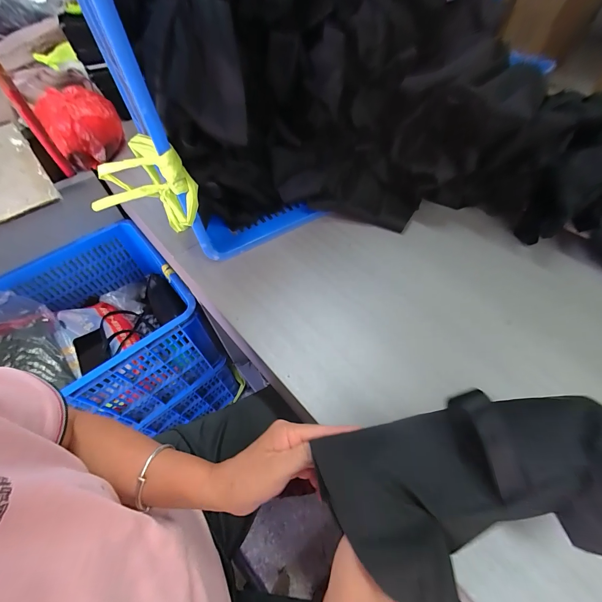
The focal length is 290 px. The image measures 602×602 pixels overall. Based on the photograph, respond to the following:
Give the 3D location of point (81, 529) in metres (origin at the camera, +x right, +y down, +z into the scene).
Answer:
(-0.156, 0.163, 0.209)

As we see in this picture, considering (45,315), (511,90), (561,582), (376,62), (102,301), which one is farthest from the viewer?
(102,301)

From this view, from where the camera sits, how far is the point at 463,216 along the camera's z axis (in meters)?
0.593

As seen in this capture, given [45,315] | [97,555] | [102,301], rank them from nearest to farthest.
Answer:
[97,555] < [45,315] < [102,301]

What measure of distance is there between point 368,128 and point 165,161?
385mm

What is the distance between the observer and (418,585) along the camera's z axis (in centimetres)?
19.1

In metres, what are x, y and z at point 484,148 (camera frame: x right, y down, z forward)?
(0.303, -0.252, 0.484)

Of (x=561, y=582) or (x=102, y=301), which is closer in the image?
(x=561, y=582)

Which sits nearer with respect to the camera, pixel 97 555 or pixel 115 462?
pixel 97 555

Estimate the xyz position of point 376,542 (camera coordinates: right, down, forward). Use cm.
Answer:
(5.3, 17.0, 20.6)

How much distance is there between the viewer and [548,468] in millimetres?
234

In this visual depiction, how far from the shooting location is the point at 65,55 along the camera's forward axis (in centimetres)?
84.6

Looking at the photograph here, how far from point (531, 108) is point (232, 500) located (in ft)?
2.095

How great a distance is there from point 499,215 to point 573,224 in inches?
4.86

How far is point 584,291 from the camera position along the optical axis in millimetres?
482

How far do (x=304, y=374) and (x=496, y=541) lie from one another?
279 millimetres

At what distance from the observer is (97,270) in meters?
0.848

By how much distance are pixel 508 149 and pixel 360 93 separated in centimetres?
26.1

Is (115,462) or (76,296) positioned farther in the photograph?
(76,296)

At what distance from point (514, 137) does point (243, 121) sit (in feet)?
1.347

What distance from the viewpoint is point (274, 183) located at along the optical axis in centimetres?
54.9

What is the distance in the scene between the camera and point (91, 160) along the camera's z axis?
2.320 feet

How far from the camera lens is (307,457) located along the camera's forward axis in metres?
0.287
